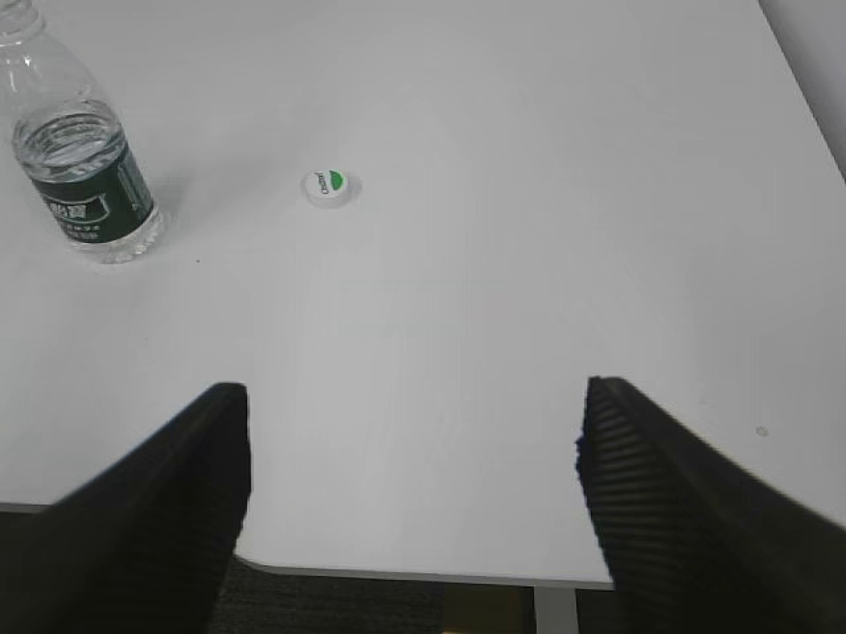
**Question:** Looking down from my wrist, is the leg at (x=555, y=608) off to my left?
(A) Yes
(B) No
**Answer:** B

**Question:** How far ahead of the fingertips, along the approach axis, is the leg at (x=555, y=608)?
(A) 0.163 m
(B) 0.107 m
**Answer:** A

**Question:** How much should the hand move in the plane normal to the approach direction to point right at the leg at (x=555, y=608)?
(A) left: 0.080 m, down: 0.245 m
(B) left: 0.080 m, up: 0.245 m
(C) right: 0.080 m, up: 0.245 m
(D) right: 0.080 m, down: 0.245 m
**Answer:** D

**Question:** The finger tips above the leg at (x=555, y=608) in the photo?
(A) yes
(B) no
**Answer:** A

